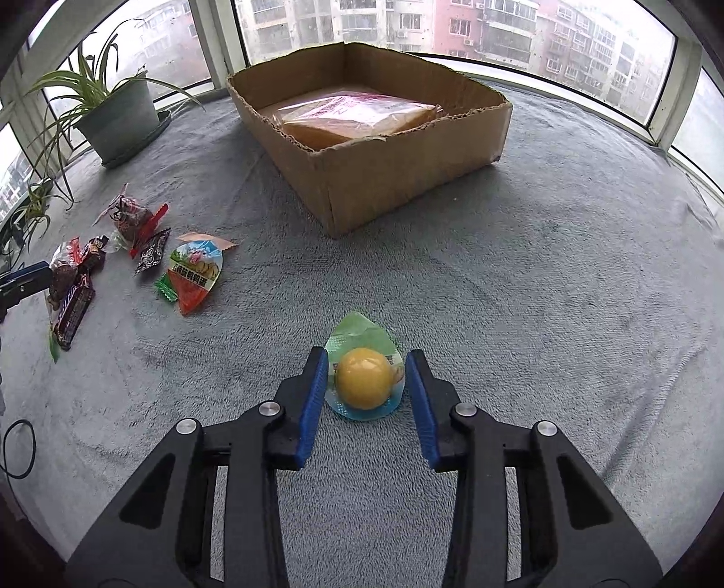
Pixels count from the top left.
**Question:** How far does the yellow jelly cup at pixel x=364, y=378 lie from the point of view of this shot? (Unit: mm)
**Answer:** Close to 109 mm.

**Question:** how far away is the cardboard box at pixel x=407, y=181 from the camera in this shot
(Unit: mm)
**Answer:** It's about 159 mm away.

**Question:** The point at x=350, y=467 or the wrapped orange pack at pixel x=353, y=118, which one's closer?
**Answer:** The point at x=350, y=467.

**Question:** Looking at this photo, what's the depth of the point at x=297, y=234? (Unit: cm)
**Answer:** Its depth is about 17.5 cm.

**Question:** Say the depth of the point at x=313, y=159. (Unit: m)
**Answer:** Its depth is about 0.118 m.

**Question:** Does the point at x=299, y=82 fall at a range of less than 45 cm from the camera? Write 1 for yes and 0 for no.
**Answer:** 1

